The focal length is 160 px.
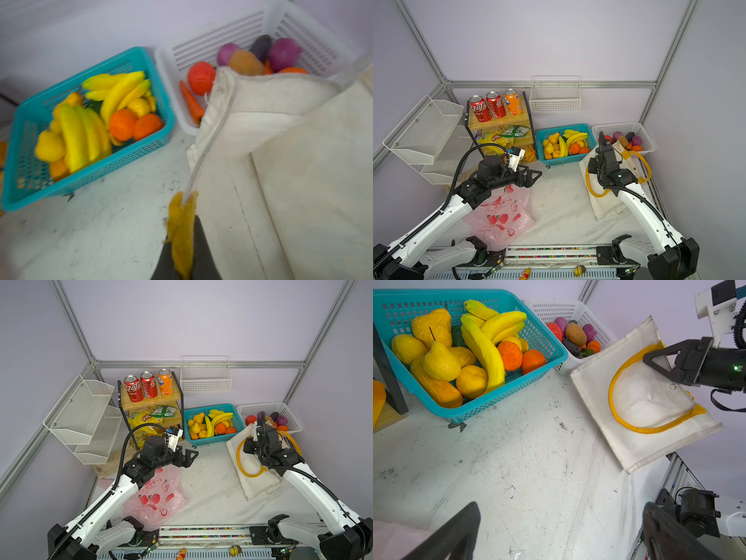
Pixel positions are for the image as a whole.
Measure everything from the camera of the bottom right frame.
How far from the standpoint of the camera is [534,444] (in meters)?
0.40

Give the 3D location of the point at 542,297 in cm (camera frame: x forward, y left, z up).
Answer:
(55.0, 5.7, 38.8)

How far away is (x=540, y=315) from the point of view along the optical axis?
0.58m

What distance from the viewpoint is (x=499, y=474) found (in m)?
0.34

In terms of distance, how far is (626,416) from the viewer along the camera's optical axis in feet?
1.30

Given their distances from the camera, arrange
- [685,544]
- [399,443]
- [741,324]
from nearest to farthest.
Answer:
[685,544], [741,324], [399,443]

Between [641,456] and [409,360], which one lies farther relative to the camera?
[641,456]

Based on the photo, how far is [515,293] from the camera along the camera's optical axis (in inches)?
20.77

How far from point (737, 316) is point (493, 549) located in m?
0.51

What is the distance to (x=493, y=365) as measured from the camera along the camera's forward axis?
12.92 inches

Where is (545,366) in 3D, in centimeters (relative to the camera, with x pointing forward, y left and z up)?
(39.0, 3.3, 12.0)

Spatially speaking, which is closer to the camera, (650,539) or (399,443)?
(650,539)

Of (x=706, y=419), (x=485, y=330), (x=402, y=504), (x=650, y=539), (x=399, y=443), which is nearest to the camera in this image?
(x=650, y=539)

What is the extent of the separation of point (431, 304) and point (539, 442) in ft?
1.20

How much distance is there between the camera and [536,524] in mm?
323

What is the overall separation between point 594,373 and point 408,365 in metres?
0.42

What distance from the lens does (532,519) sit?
32.3cm

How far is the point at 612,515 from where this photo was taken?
1.330 ft

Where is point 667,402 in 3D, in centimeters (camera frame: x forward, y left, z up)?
(34.7, -23.5, 3.7)

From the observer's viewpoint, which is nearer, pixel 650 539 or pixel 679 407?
pixel 650 539

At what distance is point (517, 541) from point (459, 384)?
30.7cm

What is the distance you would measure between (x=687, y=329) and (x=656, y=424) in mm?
376

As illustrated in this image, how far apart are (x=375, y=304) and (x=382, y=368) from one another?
171 mm
